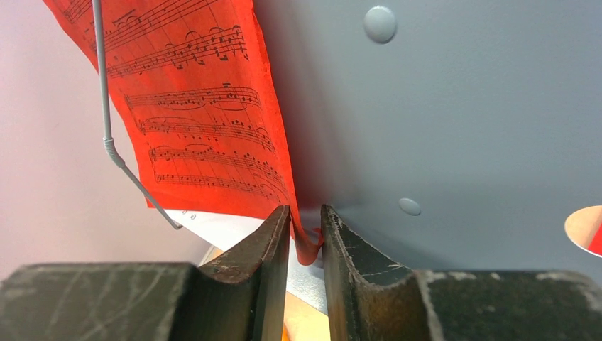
Tell me the distance from the viewpoint to the spot at pixel x=209, y=128. Round it.
17 centimetres
Checking: how far is the spot at pixel x=327, y=153 from my camera right now? Round it.
12 centimetres
Quick sanity check: the spot at pixel x=463, y=77 more than 4.5 centimetres out from the camera? Write 1 for yes and 0 for no.
1
Pick the farther one: the spot at pixel x=314, y=182 or the spot at pixel x=160, y=145.
the spot at pixel x=160, y=145
What is the distance between the camera and the spot at pixel x=168, y=28? Round it.
13 centimetres
i need the depth for the spot at pixel x=196, y=173
Round it.
22 centimetres
In the actual world, the spot at pixel x=196, y=173 is how far from the spot at pixel x=209, y=128? Round it.
6 centimetres
